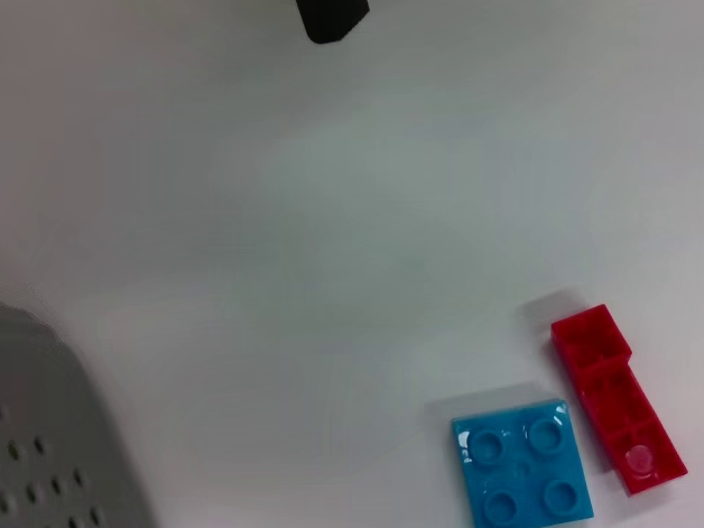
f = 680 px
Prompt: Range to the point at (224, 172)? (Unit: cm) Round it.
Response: Estimated at 22cm.

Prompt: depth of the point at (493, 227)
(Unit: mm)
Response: About 205mm from the camera.

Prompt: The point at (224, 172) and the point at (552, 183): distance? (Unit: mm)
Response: It's about 101mm.

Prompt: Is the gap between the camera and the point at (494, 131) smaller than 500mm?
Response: yes

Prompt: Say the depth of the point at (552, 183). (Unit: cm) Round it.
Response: 20cm.

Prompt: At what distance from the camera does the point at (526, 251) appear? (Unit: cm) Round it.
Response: It's roughly 20cm from the lens.

